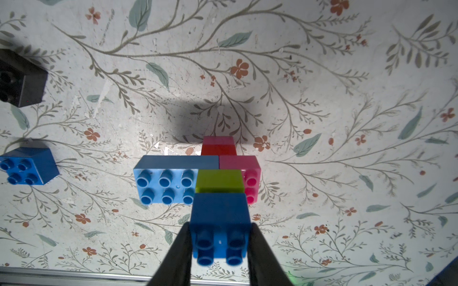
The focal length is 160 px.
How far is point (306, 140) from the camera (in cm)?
17.7
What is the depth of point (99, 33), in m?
0.133
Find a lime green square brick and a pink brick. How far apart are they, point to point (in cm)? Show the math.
Lime green square brick: at (215, 181), depth ≈ 10.8 cm
Pink brick: at (210, 140), depth ≈ 16.4 cm
Difference across the image ≈ 2.7 cm
Depth difference = 16.4 - 10.8 = 5.6 cm
Straight-line distance = √(difference across the image² + depth difference²) = √(2.7² + 5.6²) = 6.2 cm
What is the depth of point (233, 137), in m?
0.171
